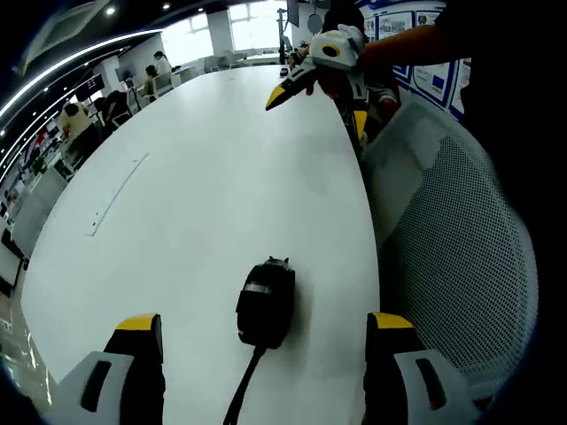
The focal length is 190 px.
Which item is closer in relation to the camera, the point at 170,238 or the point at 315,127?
the point at 170,238

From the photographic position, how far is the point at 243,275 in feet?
0.786

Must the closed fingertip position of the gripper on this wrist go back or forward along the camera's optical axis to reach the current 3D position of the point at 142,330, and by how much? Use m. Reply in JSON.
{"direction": "back", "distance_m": 0.045}

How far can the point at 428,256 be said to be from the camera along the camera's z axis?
6.91 inches

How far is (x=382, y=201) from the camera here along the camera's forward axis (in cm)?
29.3

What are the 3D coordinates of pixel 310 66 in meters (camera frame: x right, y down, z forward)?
(0.062, -0.265, 0.231)

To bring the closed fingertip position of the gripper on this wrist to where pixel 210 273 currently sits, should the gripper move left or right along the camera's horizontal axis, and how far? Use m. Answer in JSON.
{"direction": "left", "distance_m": 0.091}

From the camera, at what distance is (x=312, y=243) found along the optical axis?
26.0 cm

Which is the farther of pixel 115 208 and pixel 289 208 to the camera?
pixel 115 208

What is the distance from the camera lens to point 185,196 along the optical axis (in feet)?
1.082

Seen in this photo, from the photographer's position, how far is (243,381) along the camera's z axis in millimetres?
160

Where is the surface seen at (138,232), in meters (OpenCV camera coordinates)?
(-0.257, 0.017, 0.291)

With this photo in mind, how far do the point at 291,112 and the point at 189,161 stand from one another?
337 mm

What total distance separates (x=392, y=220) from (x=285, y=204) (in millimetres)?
181

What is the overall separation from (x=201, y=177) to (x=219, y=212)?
0.358 ft

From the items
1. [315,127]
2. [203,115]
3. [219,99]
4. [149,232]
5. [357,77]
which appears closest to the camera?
[357,77]

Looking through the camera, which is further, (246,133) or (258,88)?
(258,88)

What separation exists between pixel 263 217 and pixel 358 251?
0.151m

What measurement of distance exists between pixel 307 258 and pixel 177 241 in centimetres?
20.4

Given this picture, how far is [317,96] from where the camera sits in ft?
1.949

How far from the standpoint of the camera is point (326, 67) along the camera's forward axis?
0.225 metres

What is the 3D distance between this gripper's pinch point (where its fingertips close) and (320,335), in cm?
11.8

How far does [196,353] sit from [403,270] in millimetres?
300

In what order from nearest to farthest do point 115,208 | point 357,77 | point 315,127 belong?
point 357,77 → point 115,208 → point 315,127

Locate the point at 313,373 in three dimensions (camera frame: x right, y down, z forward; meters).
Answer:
(0.046, 0.175, 0.165)

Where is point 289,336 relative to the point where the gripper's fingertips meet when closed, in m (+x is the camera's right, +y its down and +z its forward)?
(0.015, 0.076, 0.078)

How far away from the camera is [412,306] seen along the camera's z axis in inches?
6.85
